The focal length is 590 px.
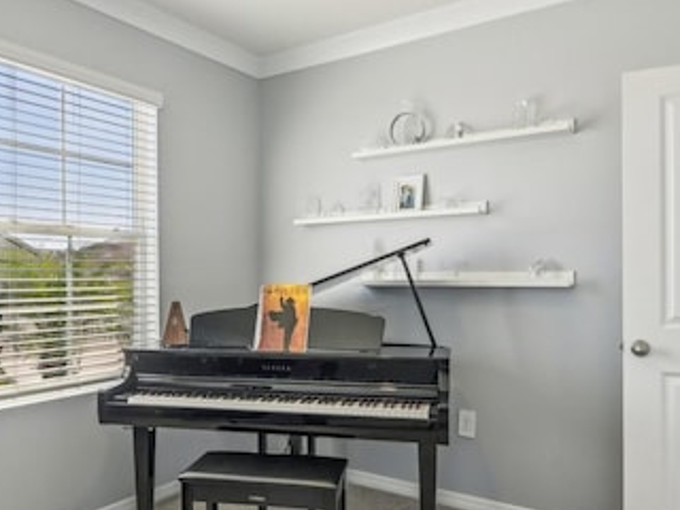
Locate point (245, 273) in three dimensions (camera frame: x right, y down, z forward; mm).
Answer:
(-588, 118, 3630)

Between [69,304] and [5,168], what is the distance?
2.16 ft

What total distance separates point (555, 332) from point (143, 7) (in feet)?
8.35

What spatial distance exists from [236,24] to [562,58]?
1.67 m

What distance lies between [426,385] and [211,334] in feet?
3.36

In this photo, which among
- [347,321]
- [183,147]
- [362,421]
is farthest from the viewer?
[183,147]

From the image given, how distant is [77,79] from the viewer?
270cm

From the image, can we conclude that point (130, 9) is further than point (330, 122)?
No

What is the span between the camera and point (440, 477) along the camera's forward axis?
3.04 meters

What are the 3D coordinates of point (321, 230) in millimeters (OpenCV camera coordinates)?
(-110, -137, 3463)

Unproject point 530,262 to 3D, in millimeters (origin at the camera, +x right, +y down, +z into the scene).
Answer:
(896, 41, 2820)

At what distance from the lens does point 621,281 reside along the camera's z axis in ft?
8.34

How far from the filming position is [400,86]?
10.6 feet

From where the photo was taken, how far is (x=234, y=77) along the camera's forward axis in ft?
11.7

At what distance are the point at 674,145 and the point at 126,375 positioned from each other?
2411 millimetres

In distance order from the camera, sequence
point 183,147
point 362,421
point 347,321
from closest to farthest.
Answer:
1. point 362,421
2. point 347,321
3. point 183,147

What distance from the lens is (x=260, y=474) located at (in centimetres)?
208

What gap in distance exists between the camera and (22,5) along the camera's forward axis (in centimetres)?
250

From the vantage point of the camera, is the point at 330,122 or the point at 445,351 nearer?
the point at 445,351

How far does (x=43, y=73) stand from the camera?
8.55ft

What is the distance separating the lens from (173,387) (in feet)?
8.13

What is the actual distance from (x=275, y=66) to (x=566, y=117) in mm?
1773

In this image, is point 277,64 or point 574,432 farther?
point 277,64
